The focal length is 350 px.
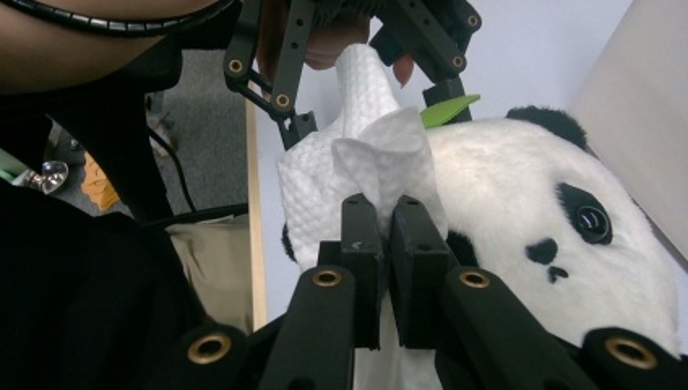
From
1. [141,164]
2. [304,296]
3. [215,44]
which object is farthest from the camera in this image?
[215,44]

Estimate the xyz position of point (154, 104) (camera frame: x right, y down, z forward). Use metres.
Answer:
(-0.721, -0.345, 1.341)

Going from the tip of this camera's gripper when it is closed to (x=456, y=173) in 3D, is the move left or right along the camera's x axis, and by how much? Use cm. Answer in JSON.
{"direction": "right", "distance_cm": 2.5}

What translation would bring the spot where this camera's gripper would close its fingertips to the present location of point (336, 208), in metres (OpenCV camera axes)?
(-0.011, -0.002, 0.000)

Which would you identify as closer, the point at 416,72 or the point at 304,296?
the point at 304,296

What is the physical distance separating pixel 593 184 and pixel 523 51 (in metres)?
0.36

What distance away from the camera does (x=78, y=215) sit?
349mm

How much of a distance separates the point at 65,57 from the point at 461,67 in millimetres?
278

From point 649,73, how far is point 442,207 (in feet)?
0.77

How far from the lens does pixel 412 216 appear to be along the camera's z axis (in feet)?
0.29

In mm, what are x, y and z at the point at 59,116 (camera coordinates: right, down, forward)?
(-302, -84, 371)

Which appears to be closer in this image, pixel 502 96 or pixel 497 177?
pixel 497 177

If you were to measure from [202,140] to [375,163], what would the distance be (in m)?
1.26

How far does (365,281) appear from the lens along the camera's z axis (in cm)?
7.5

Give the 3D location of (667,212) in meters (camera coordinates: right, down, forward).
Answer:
(0.229, 0.012, 0.248)

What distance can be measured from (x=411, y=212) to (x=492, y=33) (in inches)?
15.92

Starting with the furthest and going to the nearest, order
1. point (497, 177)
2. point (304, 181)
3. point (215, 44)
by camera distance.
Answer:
point (215, 44)
point (304, 181)
point (497, 177)

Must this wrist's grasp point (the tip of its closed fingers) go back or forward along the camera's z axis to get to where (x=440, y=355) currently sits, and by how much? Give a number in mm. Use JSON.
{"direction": "back", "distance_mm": 39}

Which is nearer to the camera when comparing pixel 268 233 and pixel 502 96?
pixel 268 233

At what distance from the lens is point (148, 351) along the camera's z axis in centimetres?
28.9

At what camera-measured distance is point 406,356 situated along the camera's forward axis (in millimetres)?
83

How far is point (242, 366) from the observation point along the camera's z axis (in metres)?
0.05

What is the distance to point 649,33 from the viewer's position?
0.23m

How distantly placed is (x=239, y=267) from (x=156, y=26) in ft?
0.73

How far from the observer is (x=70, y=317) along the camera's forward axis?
268 millimetres

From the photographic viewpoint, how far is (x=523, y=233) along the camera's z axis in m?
0.10

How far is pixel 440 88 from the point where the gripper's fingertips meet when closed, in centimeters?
8.9
